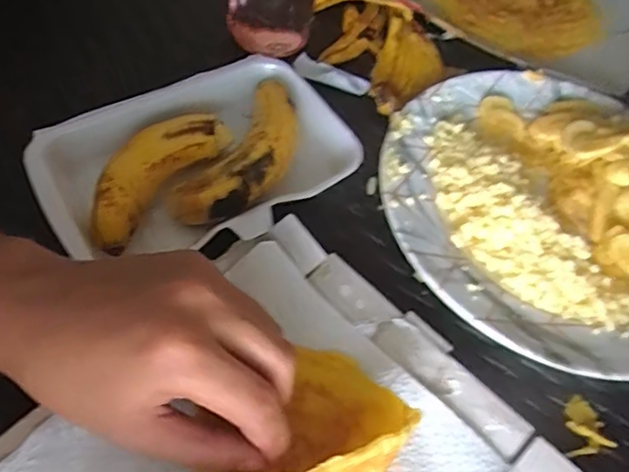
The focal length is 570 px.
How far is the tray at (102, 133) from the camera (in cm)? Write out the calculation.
Endpoints: (50, 227), (346, 124)
Actual size ≈ 18.4 cm
Size in pixels = √((346 − 50)² + (227 − 124)²) = 313 px
Distance = focal length × actual size / size in pixels = 570 × 18.4 / 313 = 33.5 cm
